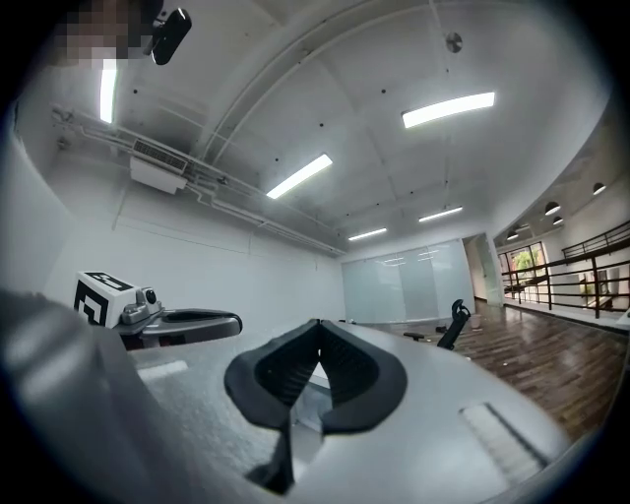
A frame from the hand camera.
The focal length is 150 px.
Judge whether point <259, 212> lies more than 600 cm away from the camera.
No

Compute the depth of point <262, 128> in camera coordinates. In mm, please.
Around 1456 mm

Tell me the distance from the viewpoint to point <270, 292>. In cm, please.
Around 257.6 cm

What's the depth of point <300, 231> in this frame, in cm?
Around 316.4 cm

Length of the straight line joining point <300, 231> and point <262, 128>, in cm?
Around 205.5 cm

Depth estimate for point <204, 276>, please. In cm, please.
Around 182.9 cm

